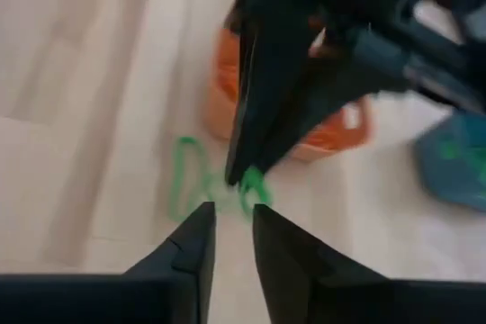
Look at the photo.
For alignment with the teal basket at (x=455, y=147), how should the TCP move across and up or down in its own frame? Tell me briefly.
Go 249 mm right and 35 mm down.
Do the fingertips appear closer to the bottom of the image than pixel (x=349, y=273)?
No.
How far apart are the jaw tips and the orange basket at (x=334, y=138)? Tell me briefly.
That's about 221 mm.
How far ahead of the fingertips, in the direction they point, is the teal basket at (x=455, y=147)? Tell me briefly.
Roughly 197 mm.
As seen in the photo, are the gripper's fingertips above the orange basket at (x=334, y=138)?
No.
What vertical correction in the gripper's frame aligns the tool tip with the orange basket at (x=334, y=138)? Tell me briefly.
Move 23 mm down.
